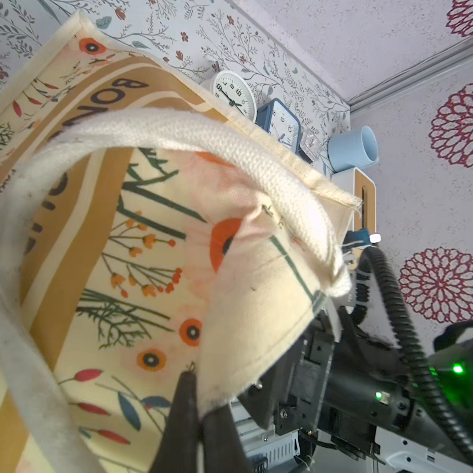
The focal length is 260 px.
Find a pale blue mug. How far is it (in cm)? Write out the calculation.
Location: (353, 146)
Edge pixels: (346, 132), (358, 168)
Size in pixels = sqrt((358 - 346)^2 + (168 - 132)^2) = 38 px
Real size ≈ 9.0 cm
Depth = focal length * real size / size in pixels = 260 * 9.0 / 38 = 61.6 cm
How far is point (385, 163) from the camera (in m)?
0.791
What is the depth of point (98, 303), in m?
0.142
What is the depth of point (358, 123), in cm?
81.8
